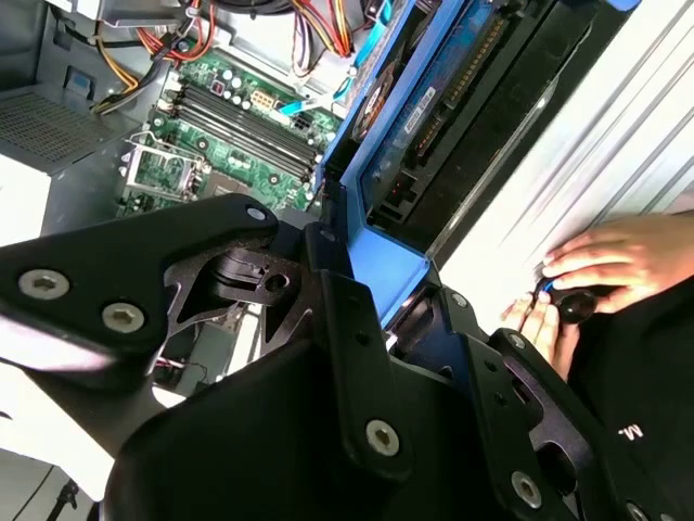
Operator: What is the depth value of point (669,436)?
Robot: approx. 51.6 cm
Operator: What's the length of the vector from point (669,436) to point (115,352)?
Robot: approx. 65.7 cm
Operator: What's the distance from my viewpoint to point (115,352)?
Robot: approx. 6.1 cm
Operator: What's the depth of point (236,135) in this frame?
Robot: approx. 39.7 cm
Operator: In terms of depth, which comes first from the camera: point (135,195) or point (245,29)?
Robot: point (245,29)
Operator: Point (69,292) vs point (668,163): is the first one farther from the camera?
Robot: no
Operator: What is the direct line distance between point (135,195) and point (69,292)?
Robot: approx. 41.0 cm
